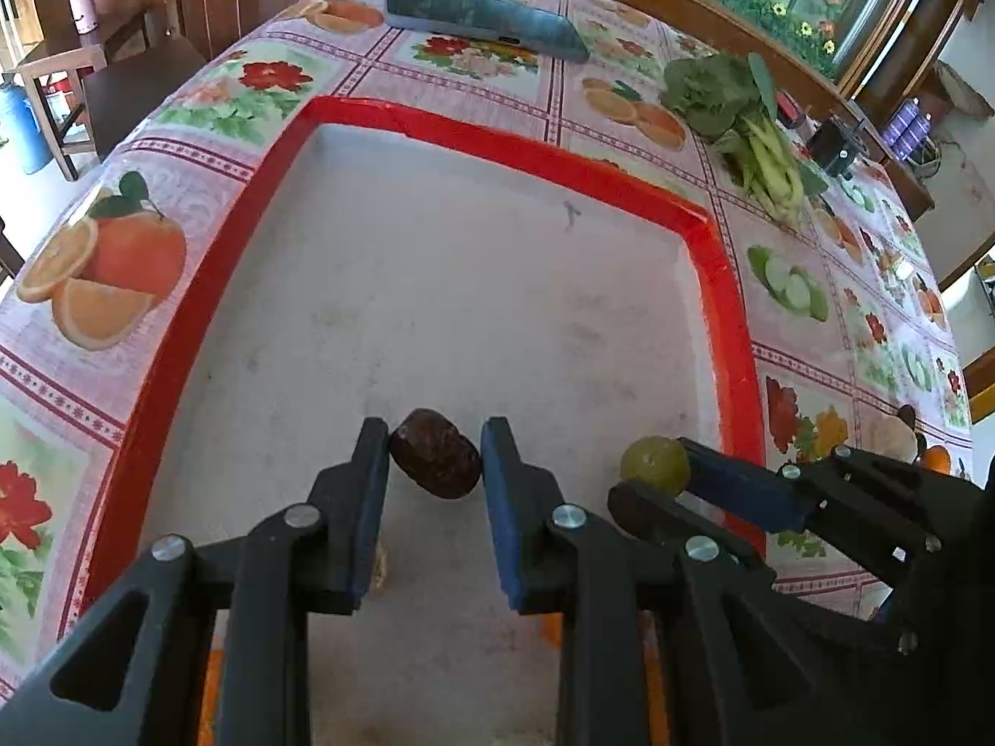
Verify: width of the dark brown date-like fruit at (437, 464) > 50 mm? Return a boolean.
false

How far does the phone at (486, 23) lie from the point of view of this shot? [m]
0.285 m

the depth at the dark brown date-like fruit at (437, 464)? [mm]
116 mm

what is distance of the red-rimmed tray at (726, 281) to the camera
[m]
0.170 m

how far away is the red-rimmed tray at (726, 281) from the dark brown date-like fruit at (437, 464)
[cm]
15.3 cm

